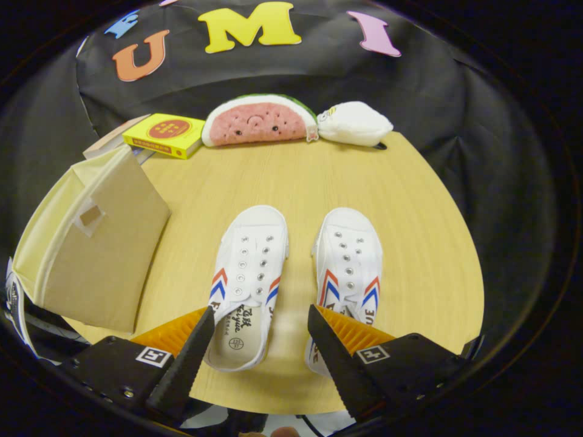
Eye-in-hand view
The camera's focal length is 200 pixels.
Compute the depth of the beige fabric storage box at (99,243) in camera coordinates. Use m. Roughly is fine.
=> 0.13 m
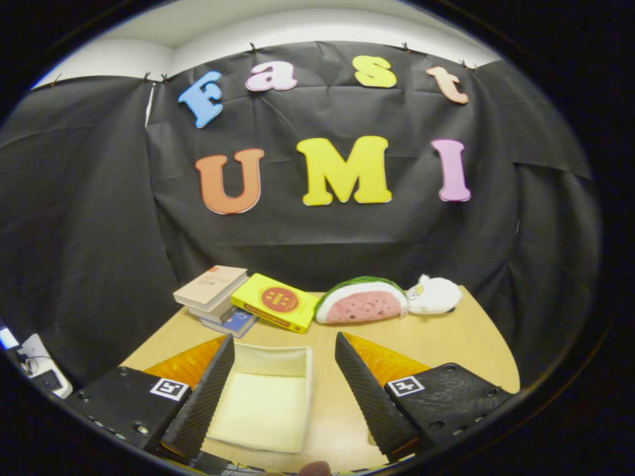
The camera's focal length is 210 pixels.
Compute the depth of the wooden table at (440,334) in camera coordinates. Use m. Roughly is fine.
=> 0.50 m
